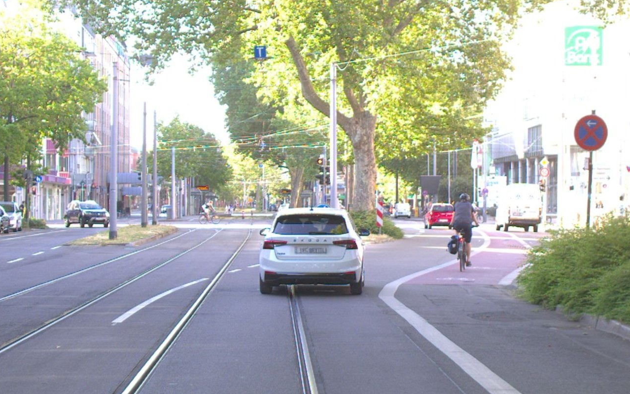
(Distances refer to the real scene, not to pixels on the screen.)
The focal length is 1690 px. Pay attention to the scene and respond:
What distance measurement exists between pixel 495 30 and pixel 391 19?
4194mm

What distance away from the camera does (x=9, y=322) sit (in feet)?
67.6

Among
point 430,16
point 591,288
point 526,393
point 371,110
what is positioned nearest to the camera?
point 526,393

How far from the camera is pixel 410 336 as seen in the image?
19.0 metres

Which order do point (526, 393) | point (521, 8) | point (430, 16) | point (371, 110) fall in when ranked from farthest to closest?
point (430, 16) > point (371, 110) > point (521, 8) > point (526, 393)

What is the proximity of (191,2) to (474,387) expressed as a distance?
179ft

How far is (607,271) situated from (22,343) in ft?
28.3

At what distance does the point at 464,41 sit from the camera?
64519mm

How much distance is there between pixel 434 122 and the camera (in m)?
79.8

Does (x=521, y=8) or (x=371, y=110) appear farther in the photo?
(x=371, y=110)

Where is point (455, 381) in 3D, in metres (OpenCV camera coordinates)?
(1.19, 1.55, 14.36)

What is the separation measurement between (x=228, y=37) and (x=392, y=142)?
12935 millimetres

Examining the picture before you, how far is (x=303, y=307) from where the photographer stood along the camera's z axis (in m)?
23.9

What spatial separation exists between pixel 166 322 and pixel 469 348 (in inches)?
179

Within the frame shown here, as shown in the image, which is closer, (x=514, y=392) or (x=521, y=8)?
(x=514, y=392)

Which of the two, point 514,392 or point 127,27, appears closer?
point 514,392

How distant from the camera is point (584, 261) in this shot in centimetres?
2439

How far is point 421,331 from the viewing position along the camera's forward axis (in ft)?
64.9

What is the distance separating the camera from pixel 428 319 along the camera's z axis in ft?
70.9

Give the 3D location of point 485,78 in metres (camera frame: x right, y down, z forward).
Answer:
(6.45, -4.46, 64.23)

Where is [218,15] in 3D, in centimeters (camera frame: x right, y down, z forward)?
(-393, -732, 6874)

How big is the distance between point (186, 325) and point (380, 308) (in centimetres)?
433

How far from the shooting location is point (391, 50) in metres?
61.5
